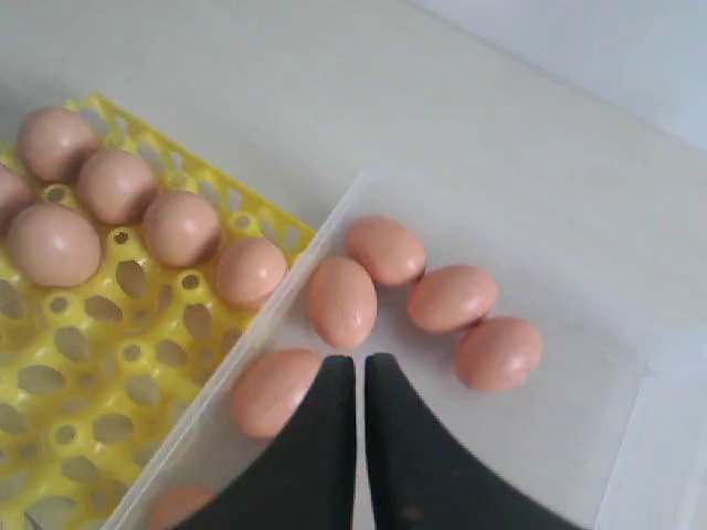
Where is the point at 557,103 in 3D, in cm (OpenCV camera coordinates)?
(17.7, -12.1, 47.3)

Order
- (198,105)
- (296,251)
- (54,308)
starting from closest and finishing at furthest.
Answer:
(54,308)
(296,251)
(198,105)

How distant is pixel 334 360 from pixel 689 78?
1.434 feet

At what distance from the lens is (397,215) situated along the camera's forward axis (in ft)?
1.312

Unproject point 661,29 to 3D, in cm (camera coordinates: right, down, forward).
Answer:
(22.9, -15.8, 40.6)

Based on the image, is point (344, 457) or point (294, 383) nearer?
point (344, 457)

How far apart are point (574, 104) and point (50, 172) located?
0.407 meters

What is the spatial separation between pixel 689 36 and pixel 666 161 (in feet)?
0.342

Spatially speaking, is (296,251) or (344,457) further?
(296,251)

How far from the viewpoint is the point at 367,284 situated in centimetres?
32.4

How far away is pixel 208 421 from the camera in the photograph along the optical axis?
300mm

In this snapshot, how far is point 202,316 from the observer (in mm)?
310

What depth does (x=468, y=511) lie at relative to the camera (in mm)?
63

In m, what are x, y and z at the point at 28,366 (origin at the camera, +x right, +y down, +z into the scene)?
(-0.168, 0.064, 0.286)

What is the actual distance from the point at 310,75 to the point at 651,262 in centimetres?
30.2

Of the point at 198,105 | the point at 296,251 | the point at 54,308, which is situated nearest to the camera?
the point at 54,308

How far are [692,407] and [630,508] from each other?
0.084m

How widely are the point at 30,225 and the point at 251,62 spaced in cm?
22.7

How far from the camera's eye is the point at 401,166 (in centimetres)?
42.1

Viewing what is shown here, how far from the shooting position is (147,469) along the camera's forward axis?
0.256 m

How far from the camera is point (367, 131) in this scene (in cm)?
43.0

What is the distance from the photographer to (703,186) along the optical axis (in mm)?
456

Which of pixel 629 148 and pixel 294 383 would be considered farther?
pixel 629 148
